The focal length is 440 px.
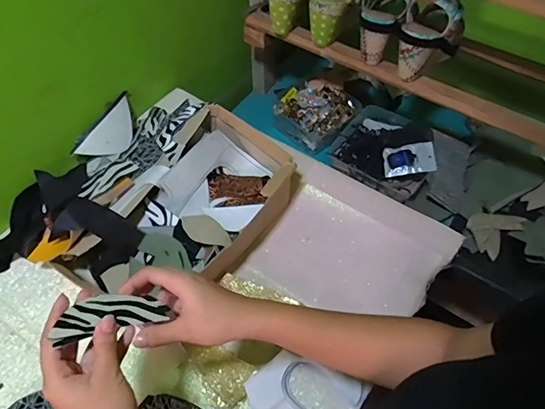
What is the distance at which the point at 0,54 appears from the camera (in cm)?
57.2

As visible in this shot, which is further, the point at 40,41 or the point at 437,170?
the point at 437,170

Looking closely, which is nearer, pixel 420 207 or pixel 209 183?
pixel 209 183

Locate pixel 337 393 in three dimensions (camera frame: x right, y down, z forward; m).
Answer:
(0.086, 0.251, 0.580)

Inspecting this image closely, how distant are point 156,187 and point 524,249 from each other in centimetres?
69.5

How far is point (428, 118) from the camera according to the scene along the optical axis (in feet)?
3.547

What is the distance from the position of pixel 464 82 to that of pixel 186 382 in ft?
2.936

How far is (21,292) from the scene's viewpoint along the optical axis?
65.2 centimetres

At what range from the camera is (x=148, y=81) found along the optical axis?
2.752ft

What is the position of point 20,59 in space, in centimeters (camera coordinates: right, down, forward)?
(-34.6, -19.9, 59.7)

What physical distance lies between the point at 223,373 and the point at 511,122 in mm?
591

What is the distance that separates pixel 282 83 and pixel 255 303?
82.0cm

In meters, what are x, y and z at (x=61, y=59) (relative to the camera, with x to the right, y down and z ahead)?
(-0.314, -0.216, 0.648)

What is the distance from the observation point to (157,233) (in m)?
0.677

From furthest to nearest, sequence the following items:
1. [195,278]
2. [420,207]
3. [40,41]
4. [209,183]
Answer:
1. [420,207]
2. [209,183]
3. [40,41]
4. [195,278]

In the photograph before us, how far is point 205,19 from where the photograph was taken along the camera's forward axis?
89.9 cm

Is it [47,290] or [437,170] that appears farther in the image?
[437,170]

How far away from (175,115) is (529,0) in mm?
561

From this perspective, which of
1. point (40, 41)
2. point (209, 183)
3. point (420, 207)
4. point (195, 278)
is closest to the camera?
point (195, 278)

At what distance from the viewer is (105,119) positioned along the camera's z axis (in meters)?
0.757

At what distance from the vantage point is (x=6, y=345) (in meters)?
0.615

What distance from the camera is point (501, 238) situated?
2.776 feet

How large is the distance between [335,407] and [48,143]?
593mm
